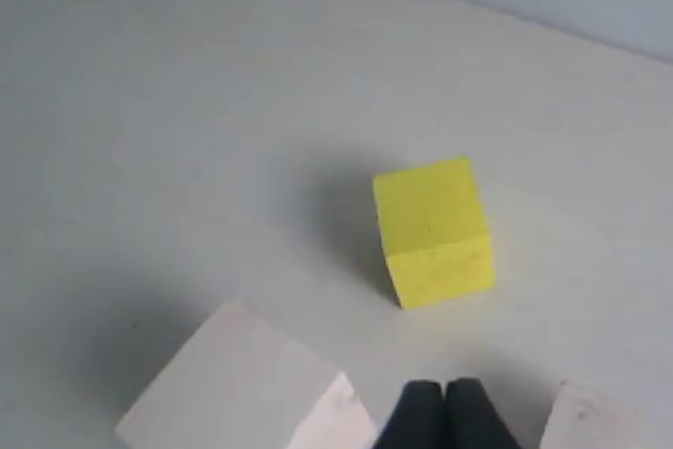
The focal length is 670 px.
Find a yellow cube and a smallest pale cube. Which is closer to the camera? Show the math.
Yellow cube: pixel (434, 229), depth ≈ 37.9 cm
Smallest pale cube: pixel (588, 441), depth ≈ 33.3 cm
Comparison: 33.3 < 37.9
Closer to the camera: smallest pale cube
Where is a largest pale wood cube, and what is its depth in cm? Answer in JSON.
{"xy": [240, 414], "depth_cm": 31.5}
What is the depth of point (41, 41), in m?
0.625
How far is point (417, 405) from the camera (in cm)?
10.5
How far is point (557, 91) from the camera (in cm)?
52.4
